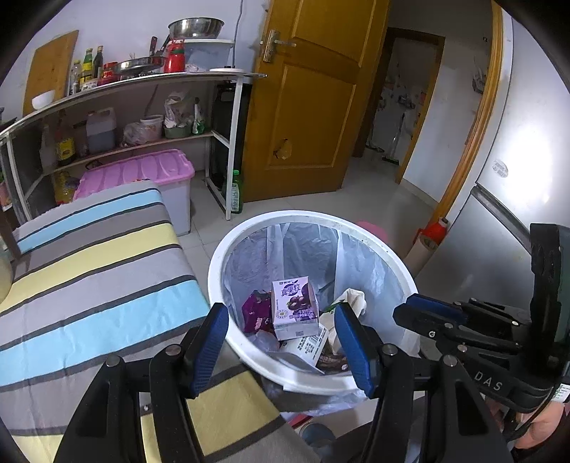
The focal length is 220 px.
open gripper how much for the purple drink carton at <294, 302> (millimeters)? 53 millimeters
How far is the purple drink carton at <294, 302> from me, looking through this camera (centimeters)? 25.6 centimeters
